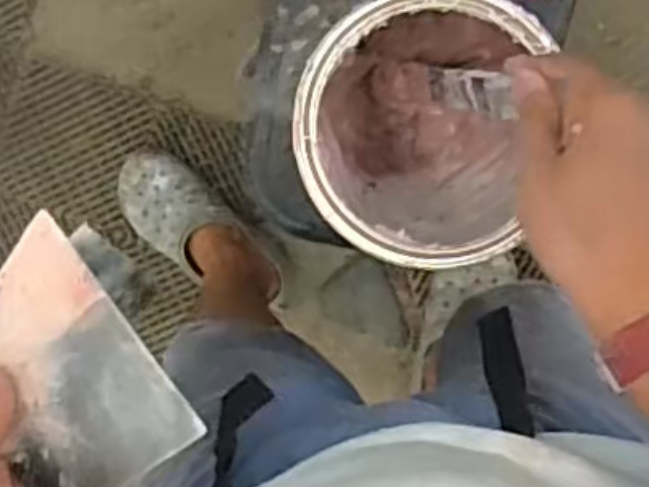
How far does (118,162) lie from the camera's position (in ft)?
4.611

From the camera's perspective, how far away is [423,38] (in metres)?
0.708

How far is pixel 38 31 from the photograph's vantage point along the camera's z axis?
4.545 feet

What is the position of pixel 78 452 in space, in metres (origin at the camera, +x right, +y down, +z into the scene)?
(-0.124, 0.105, 0.499)

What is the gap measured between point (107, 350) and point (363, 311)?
0.909 m

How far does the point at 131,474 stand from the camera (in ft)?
1.599

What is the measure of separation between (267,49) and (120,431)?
372 mm

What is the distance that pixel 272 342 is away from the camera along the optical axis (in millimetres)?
830

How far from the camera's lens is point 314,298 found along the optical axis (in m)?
1.399

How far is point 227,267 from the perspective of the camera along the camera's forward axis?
4.087 feet

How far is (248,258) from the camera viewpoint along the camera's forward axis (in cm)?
128.1

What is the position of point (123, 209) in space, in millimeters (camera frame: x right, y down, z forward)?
(-281, -49, 1373)

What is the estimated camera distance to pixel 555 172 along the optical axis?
0.434 meters

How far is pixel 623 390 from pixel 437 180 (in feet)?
1.160

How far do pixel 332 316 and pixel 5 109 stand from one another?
55.6 centimetres

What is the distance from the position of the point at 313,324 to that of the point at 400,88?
72.2 cm

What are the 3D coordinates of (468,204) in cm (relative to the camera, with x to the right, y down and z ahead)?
(11.3, -3.1, 75.1)
